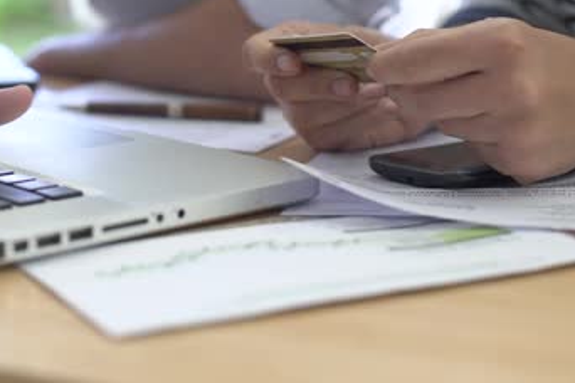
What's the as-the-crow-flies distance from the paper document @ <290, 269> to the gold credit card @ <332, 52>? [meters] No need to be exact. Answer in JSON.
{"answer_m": 0.17}
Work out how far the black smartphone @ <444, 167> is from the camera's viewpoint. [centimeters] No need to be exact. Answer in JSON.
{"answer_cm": 89}
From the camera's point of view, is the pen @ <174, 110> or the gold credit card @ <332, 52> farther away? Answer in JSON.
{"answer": "pen"}
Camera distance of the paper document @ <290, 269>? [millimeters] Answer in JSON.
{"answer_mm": 754}
